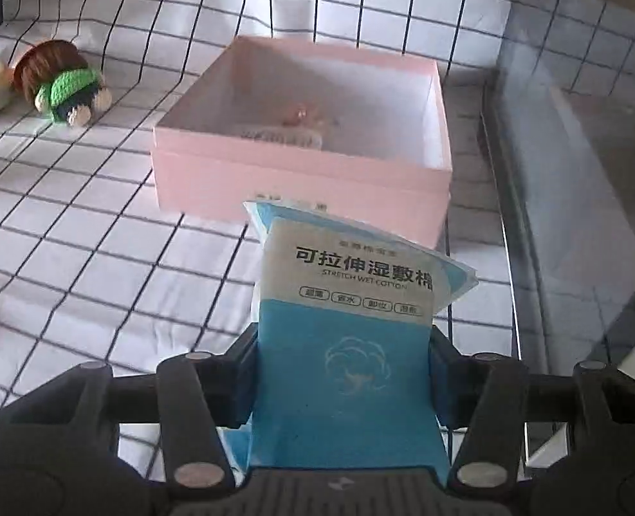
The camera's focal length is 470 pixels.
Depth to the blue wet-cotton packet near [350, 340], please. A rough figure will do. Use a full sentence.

The range from the camera to the blue wet-cotton packet near [350, 340] is 12cm.

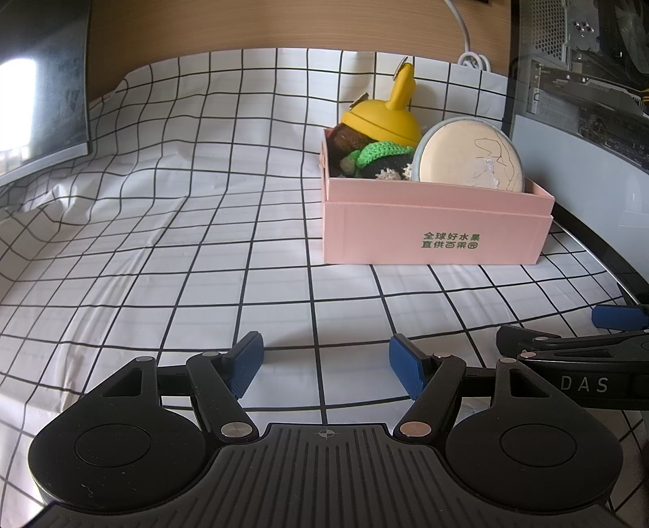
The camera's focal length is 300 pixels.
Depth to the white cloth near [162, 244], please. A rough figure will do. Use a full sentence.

The range from the camera to the white cloth near [162, 244] is 24cm.

